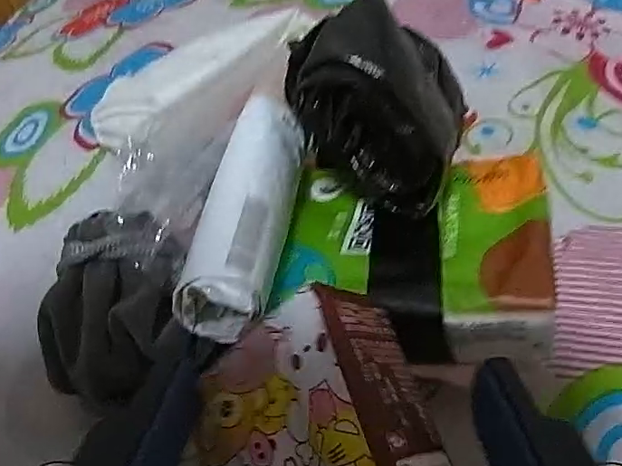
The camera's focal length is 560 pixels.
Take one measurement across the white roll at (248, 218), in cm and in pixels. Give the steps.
Actual size ≈ 2.1 cm
Edges: (205, 204), (286, 232)
Size in pixels = √((286 - 205)² + (232 - 204)²) = 86 px
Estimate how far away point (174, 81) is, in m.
0.198
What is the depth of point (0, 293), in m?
0.197
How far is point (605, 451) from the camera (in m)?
0.123
